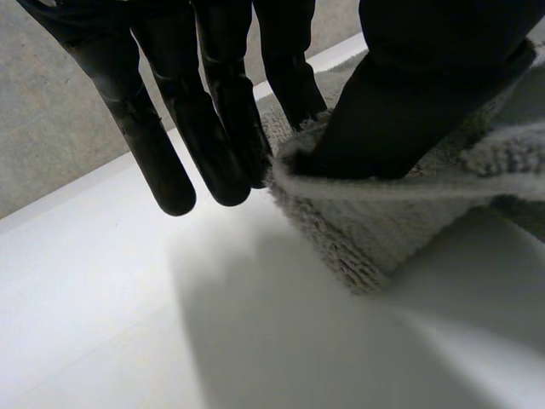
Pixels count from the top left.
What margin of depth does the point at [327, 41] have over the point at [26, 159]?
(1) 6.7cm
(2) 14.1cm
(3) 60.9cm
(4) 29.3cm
2
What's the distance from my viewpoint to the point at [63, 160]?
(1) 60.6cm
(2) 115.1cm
1
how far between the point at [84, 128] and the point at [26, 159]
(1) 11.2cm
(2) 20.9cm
1
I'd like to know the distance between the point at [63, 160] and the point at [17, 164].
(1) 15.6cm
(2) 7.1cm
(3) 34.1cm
2
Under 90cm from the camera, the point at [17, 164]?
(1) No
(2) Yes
2
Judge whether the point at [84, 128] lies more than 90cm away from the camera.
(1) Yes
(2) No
2
